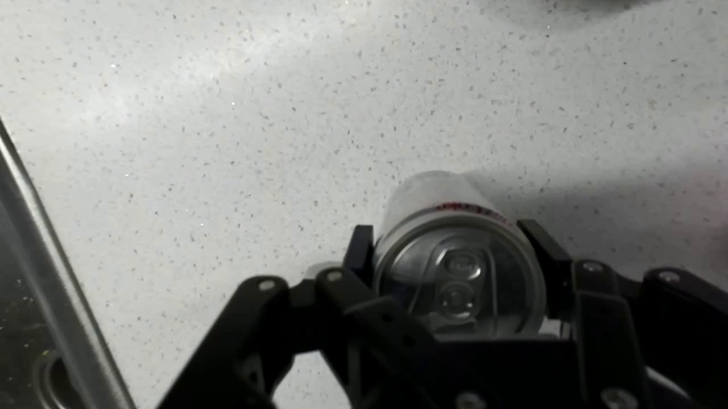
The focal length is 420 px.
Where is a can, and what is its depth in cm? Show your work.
Pixel: (456, 263)
Endpoints: (375, 248), (536, 257)
Apparent span = sqrt((536 - 375)^2 + (257 - 248)^2) = 161 px
True span ≈ 5.2 cm
Depth = focal length * true span / apparent span = 420 * 5.2 / 161 = 13.6 cm
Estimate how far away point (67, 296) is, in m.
0.32
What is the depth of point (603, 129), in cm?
23.4
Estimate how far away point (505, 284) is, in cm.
13.6
